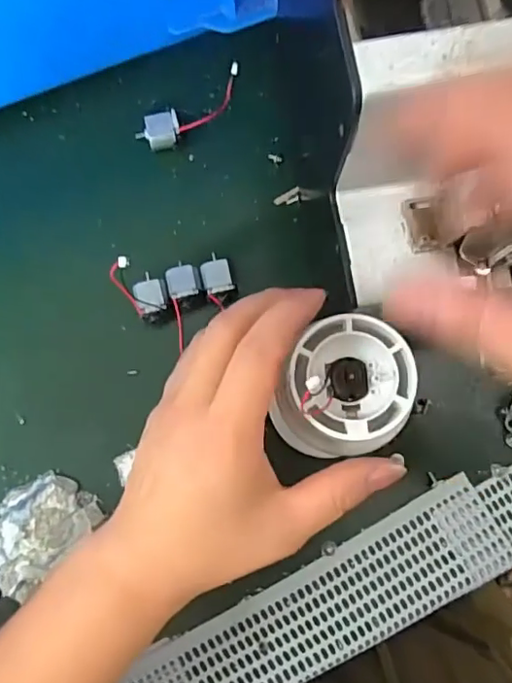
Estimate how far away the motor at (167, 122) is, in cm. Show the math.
Edge pixels: (135, 137), (238, 74)
Actual size ≈ 7.1 cm
Apparent size = √((238 − 135)² + (137 − 74)²) = 121 px
Focal length ≈ 560 px
Distance from the camera = focal length × actual size / apparent size = 560 × 7.1 / 121 = 32.9 cm
